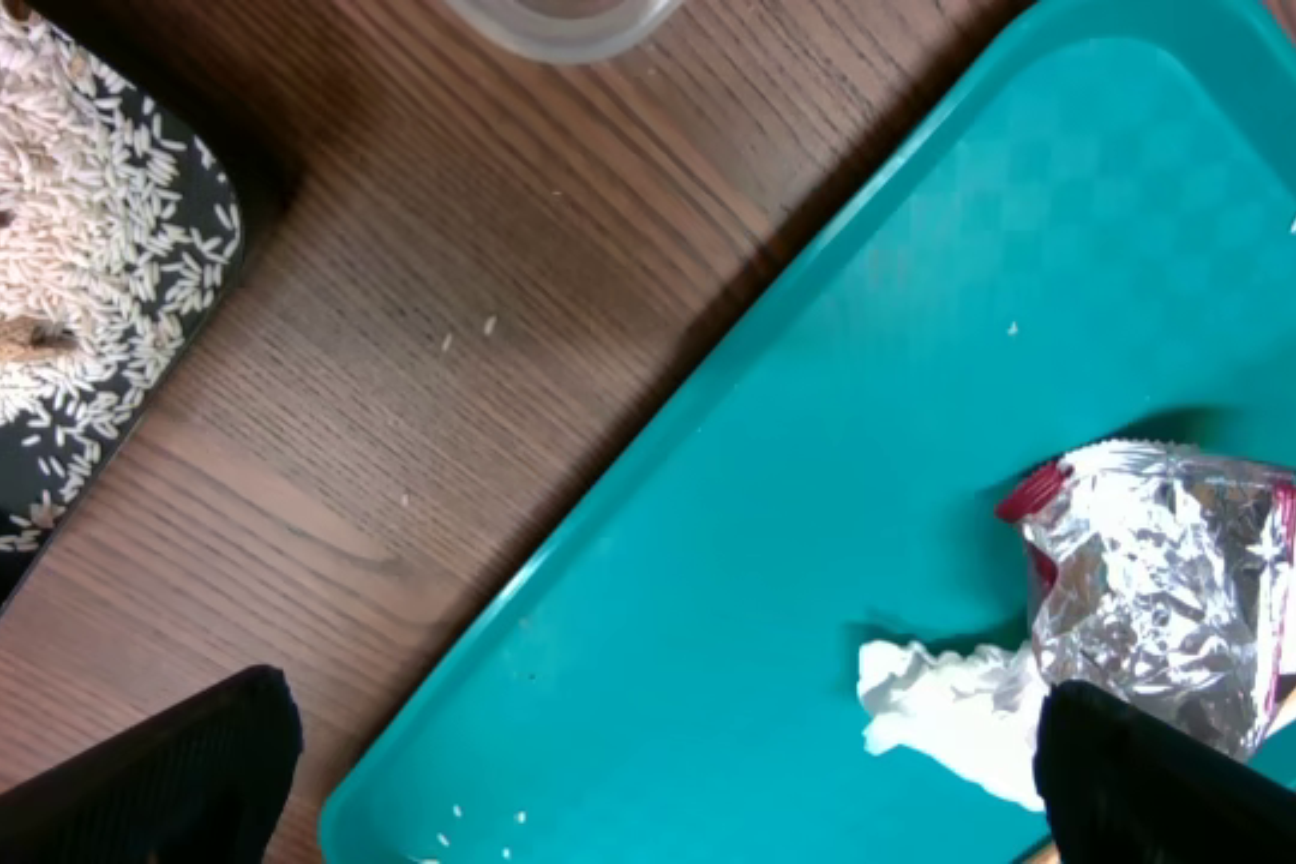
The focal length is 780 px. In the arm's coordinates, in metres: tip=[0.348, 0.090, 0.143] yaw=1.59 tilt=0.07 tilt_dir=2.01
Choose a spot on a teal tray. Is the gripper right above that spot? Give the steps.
Teal tray: at (1129, 250)
Going straight down, the gripper lands at: (637, 337)
Error right in the image ≈ 0.143 m
Error up in the image ≈ 0.027 m
Image right, in the arm's axes = (cos(yaw), sin(yaw)) = (cos(1.59), sin(1.59)) = (-0.019, 1.000)
Image up, in the arm's axes = (-sin(yaw), cos(yaw)) = (-1.000, -0.019)
Move = error right × image right + error up × image up = 0.143 × (-0.019, 1.000) + 0.027 × (-1.000, -0.019) = (-0.030, 0.142) m
Goal = tip + move = (0.348, 0.090) + (-0.030, 0.142) = (0.318, 0.232) m
Length of the move = √((-0.030)² + 0.142²) = 0.145 m
Lined up (within 0.02 m)? 0.145 ≥ 0.02, so no
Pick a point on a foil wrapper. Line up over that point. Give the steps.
Foil wrapper: at (1177, 536)
Going straight down, the gripper lands at: (637, 337)
Error right in the image ≈ 0.159 m
Error up in the image ≈ -0.051 m
Image right, in the arm's axes = (cos(yaw), sin(yaw)) = (cos(1.59), sin(1.59)) = (-0.019, 1.000)
Image up, in the arm's axes = (-sin(yaw), cos(yaw)) = (-1.000, -0.019)
Move = error right × image right + error up × image up = 0.159 × (-0.019, 1.000) + (-0.051) × (-1.000, -0.019) = (0.048, 0.160) m
Goal = tip + move = (0.348, 0.090) + (0.048, 0.160) = (0.396, 0.250) m
Length of the move = √(0.048² + 0.160²) = 0.167 m
Lined up before moving (within 0.02 m)? 0.167 ≥ 0.02, so no
